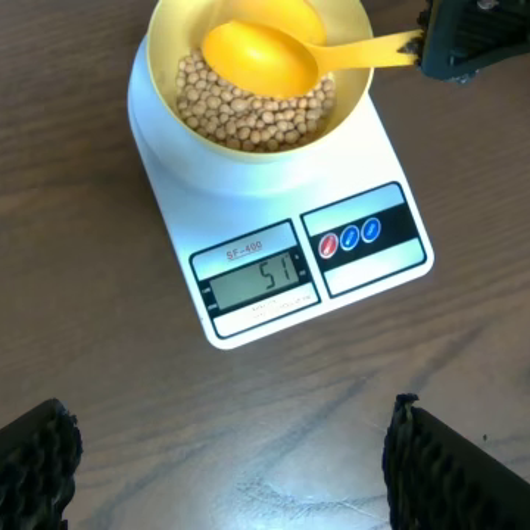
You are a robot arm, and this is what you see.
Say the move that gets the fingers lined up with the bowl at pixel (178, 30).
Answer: To center the bowl on the tool axis, the gripper moves 3.2 cm to the left and 7.4 cm up.
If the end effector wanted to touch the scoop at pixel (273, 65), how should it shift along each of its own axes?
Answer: To touch the scoop at pixel (273, 65), the robot must shift its gripper 2.0 cm to the right, 5.6 cm up and 21.0 cm forward.
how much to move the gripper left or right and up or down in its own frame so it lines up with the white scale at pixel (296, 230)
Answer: Aligning the claw with the white scale at pixel (296, 230) in gripper coordinates takes 3.7 cm to the right and 3.8 cm down.
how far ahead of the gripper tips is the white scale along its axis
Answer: The fingertips would draw even with the white scale after a forward move of 20.4 cm.
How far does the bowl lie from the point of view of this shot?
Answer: The bowl sits 26.4 cm from the camera.
